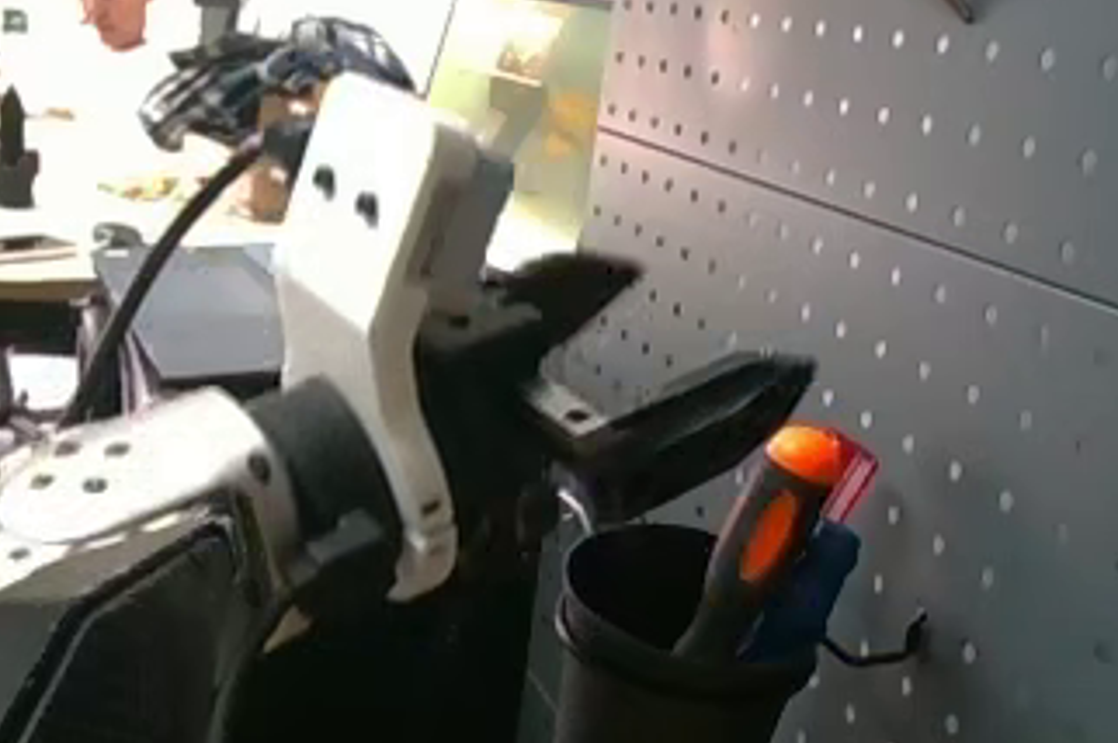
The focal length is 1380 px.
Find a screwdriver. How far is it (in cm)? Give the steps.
Pixel: (800, 466)
Edges: (701, 658), (822, 427)
Span in pixels = √((822 − 701)² + (658 − 427)²) = 261 px
Real span ≈ 7.7 cm
Distance = focal length × real span ÷ span in pixels = 1380 × 7.7 ÷ 261 = 40.7 cm
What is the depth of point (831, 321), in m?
0.453
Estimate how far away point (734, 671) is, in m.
0.390
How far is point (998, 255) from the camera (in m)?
0.375
